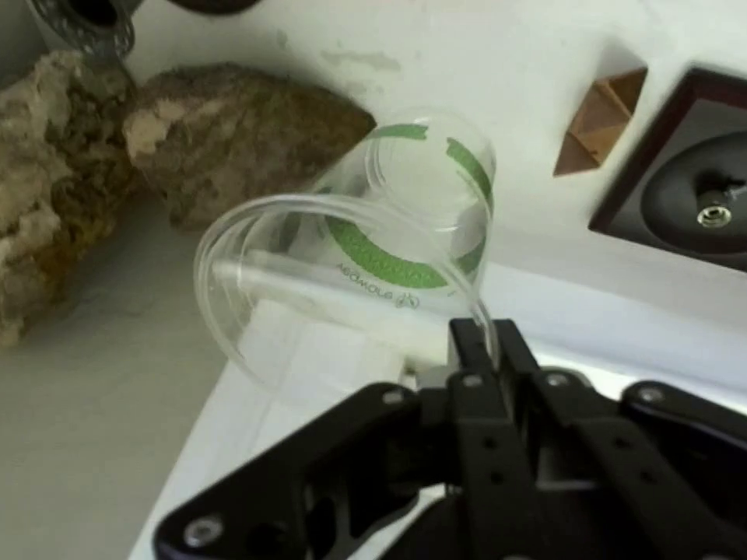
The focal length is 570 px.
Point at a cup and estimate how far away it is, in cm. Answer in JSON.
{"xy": [384, 257], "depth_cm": 17.4}
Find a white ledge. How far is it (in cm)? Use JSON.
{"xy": [524, 47], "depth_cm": 27.4}
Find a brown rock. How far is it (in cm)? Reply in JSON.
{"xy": [235, 139], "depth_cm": 30.3}
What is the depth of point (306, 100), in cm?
31.2
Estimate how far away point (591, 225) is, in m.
0.349
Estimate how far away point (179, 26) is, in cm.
31.6
